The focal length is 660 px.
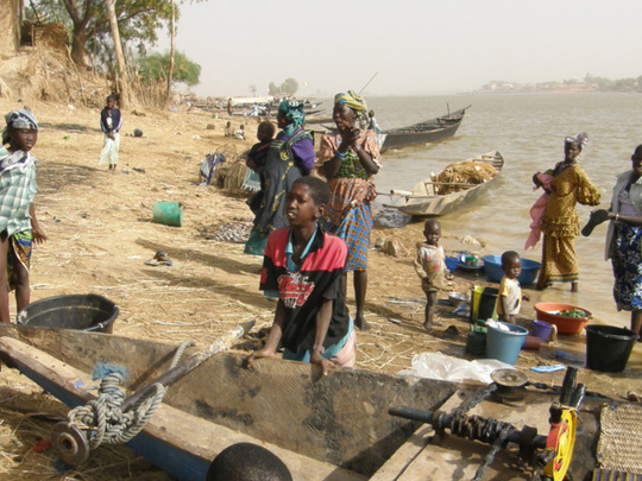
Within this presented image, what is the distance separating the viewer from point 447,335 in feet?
20.7

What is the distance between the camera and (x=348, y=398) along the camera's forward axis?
11.1 feet

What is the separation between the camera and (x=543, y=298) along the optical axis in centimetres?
811

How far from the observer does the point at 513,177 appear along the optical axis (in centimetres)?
1910

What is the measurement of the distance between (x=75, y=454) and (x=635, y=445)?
8.09 ft

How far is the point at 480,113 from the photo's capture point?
6940 cm

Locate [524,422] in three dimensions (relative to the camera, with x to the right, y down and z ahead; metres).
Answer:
(0.95, 0.85, 3.06)

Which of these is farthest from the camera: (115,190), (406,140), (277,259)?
(406,140)

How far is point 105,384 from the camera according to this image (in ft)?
9.90

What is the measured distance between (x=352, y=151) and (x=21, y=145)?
101 inches

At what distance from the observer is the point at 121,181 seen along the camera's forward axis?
11.9 metres

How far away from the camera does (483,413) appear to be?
313cm

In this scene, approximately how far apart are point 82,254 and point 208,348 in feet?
14.1

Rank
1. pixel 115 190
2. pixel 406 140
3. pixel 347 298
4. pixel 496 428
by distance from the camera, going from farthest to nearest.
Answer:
pixel 406 140, pixel 115 190, pixel 347 298, pixel 496 428

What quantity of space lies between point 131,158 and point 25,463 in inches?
471

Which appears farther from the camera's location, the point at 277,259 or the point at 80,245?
the point at 80,245

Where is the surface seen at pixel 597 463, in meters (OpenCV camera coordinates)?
(1.26, 1.02, 2.98)

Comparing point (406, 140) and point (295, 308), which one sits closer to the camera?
point (295, 308)

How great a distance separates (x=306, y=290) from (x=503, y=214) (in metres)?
11.1

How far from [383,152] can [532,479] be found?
23.0 m

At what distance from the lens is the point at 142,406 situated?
2912 millimetres

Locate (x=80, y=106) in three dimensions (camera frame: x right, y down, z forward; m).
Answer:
(-7.83, -4.34, 21.72)

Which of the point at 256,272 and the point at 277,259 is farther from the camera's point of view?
the point at 256,272
